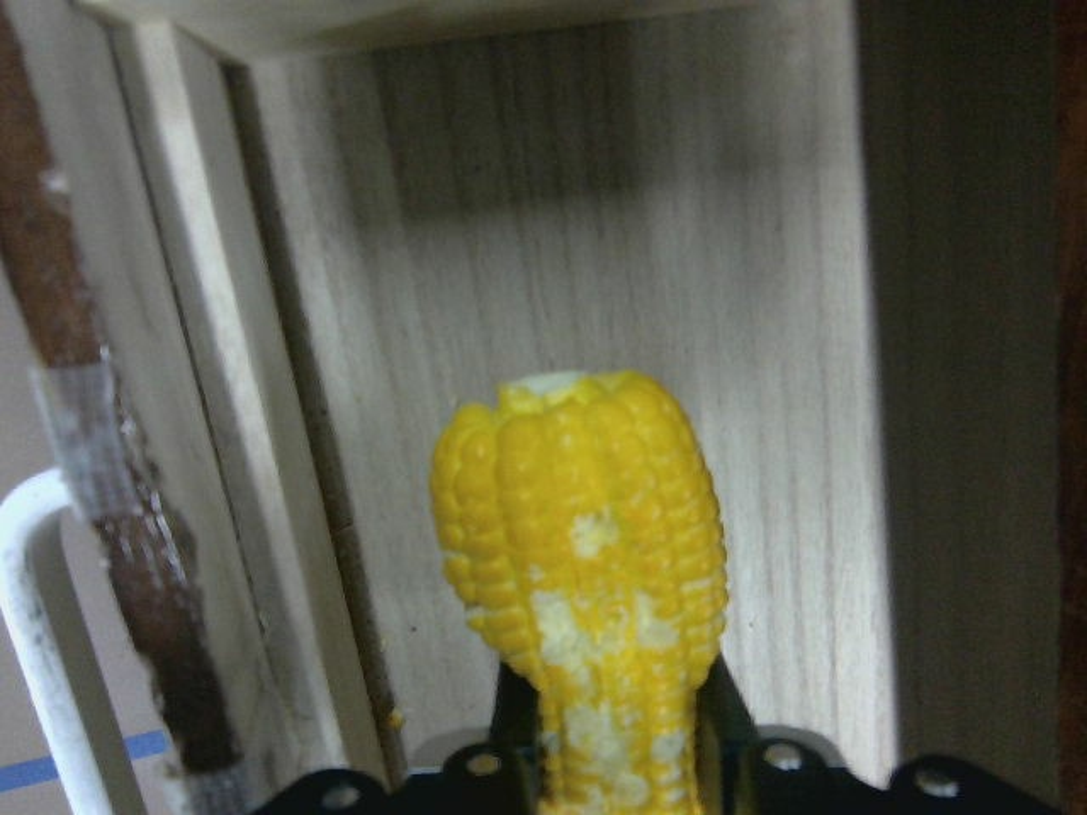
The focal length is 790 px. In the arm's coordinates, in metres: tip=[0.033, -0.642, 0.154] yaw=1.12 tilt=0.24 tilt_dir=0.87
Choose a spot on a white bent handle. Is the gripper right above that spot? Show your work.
White bent handle: pixel (39, 603)
Going straight down, the gripper lands at: (609, 693)
Gap right in the picture ≈ -0.105 m
Gap up in the picture ≈ 0.028 m
Picture right, in the arm's axes = (cos(yaw), sin(yaw)) = (cos(1.12), sin(1.12)) = (0.436, 0.900)
Picture up, in the arm's axes = (-sin(yaw), cos(yaw)) = (-0.900, 0.436)
Move = gap right × picture right + gap up × picture up = -0.105 × (0.436, 0.900) + 0.028 × (-0.900, 0.436) = (-0.071, -0.082) m
New position = tip + move = (0.033, -0.642) + (-0.071, -0.082) = (-0.038, -0.724) m
Length of the move = √((-0.071)² + (-0.082)²) = 0.108 m
Lined up (within 0.02 m)? 0.108 ≥ 0.02, so no
